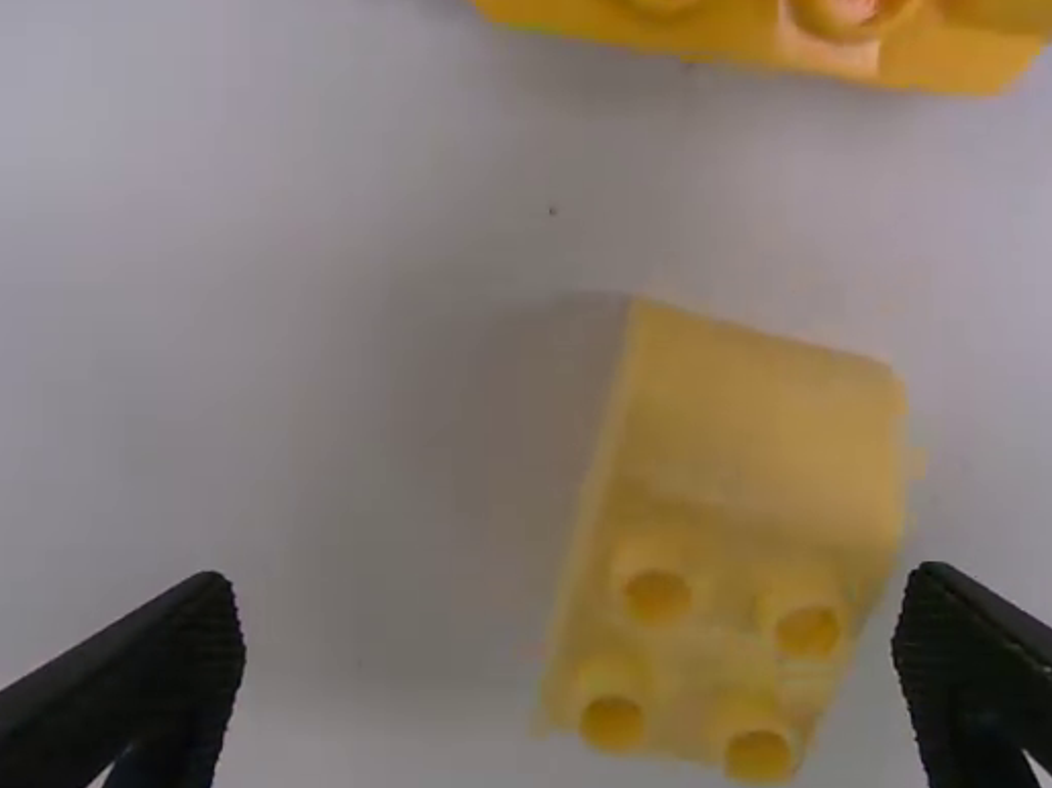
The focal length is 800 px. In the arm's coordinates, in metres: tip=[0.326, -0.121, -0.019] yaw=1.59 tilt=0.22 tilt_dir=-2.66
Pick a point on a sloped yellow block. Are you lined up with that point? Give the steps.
Sloped yellow block: pixel (734, 503)
Where the gripper would land: (571, 613)
Gap right in the image ≈ 0.017 m
Gap up in the image ≈ 0.020 m
Image right, in the arm's axes = (cos(yaw), sin(yaw)) = (cos(1.59), sin(1.59)) = (-0.019, 1.000)
Image up, in the arm's axes = (-sin(yaw), cos(yaw)) = (-1.000, -0.019)
Move = gap right · image right + gap up · image up = 0.017 · (-0.019, 1.000) + 0.020 · (-1.000, -0.019) = (-0.020, 0.017) m
Goal = tip + move = (0.326, -0.121) + (-0.020, 0.017) = (0.306, -0.104) m
Distance to move = √((-0.020)² + 0.017²) = 0.026 m
Lined up (within 0.02 m)? 0.026 ≥ 0.02, so no
